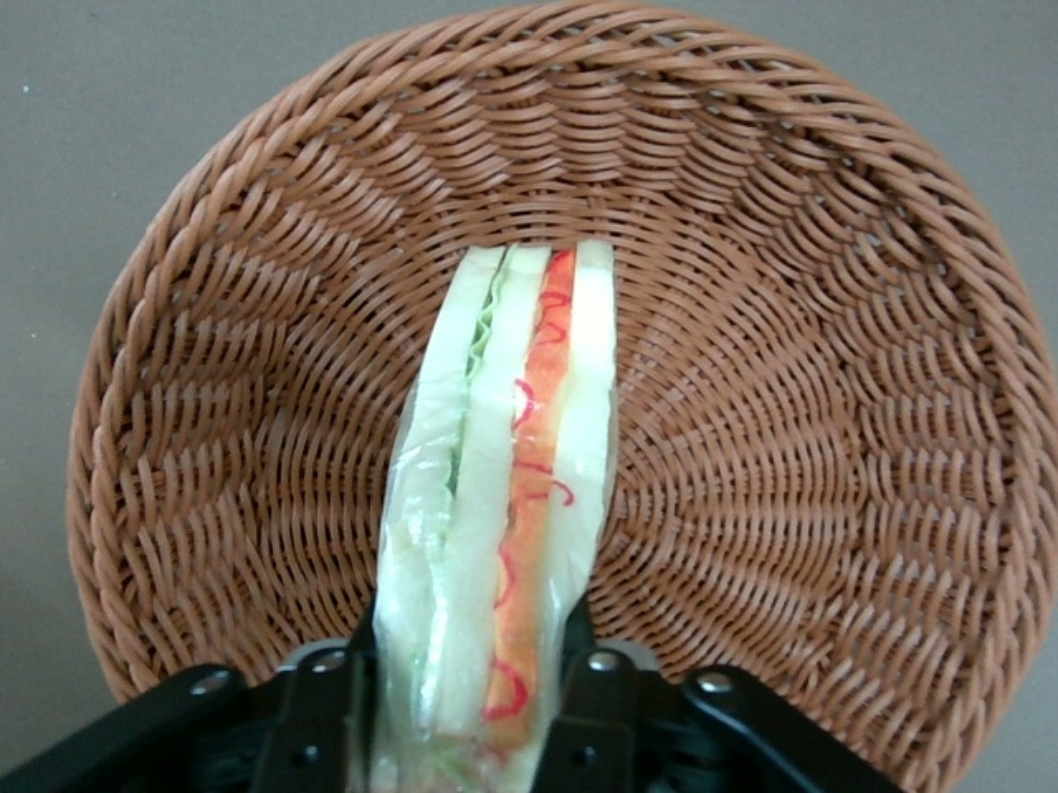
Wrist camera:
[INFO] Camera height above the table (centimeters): 23.3
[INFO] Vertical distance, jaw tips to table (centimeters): 7.7
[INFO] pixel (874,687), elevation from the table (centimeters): 3.4
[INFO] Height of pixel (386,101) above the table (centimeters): 5.0
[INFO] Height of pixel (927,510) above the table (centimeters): 3.1
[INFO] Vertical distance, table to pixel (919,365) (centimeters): 3.3
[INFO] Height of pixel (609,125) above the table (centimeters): 3.1
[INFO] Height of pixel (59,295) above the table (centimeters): 0.0
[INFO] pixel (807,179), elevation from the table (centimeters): 3.8
